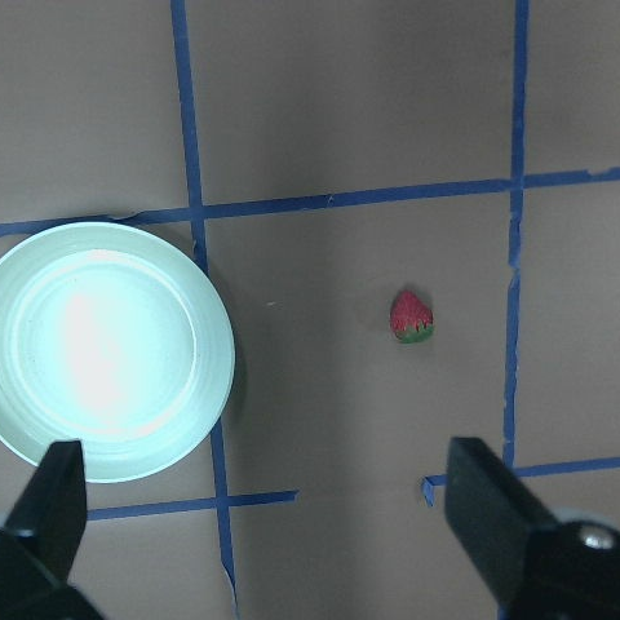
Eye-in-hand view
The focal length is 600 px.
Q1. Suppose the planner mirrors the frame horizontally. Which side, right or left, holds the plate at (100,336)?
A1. right

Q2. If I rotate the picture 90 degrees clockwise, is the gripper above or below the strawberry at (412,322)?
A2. above

